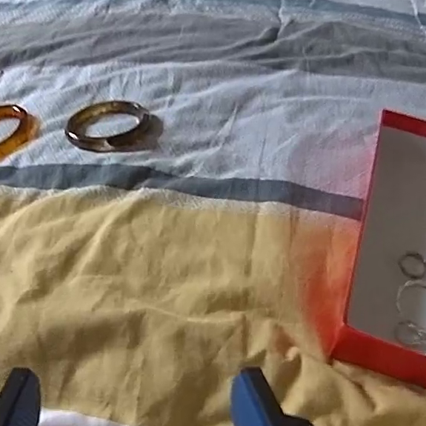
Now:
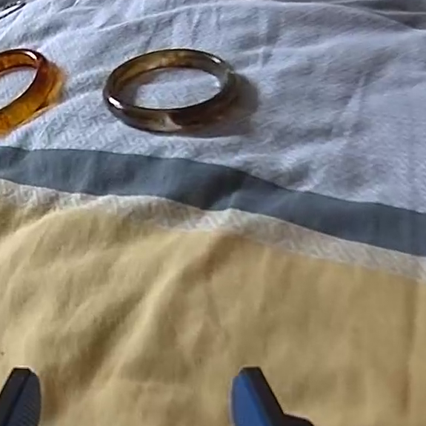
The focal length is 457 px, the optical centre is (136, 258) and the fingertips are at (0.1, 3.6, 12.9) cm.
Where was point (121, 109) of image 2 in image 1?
[77, 139]
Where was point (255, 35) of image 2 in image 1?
[165, 88]
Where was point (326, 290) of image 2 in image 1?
[200, 223]
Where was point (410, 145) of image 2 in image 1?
[262, 144]
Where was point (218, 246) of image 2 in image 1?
[135, 206]
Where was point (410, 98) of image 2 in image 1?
[268, 116]
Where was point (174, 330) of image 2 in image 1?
[111, 247]
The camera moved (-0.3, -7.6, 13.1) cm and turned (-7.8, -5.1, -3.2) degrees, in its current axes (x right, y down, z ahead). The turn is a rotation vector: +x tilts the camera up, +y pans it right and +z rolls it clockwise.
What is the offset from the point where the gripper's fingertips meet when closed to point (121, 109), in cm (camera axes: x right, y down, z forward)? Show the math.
Match in image 1: (77, 139)
Lens distortion: small
Without the rotation = (77, 139) rotated by (7.8, 5.1, 3.2) degrees = (125, 69)
Shift in y = 69 − 109 = -40 px
Pixels from centre = 69 − 258 = -189 px
Depth = (focal length × move down − pixels from centre × move ahead) / shift = (457 × (-7.6) − (-189) × 13.1) / (-40) = (-3473.2 − (-2475.9)) / (-40) = -997.3 / (-40) = 24.9 cm
Right of the camera ≈ -0.8 cm
Down from the camera ≈ -8.4 cm
Offset = (right, down, depth) − fingertips = (-0.8, -8.4, 24.9) − (0.1, 3.6, 12.9) = (-0.9, -12.0, 12.0) cm
Would the fingertips close on that exact spot? no
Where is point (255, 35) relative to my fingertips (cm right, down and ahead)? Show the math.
Match in image 1: (165, 88)
Lens distortion: too large to triangulate
Depth ≈ 26.9 cm
Right of the camera ≈ 7.9 cm
Down from the camera ≈ -14.7 cm
Offset = (right, down, depth) − fingertips = (7.9, -14.7, 26.9) − (0.1, 3.6, 12.9) = (7.8, -18.3, 14.0) cm
Would the fingertips close on that exact spot? no
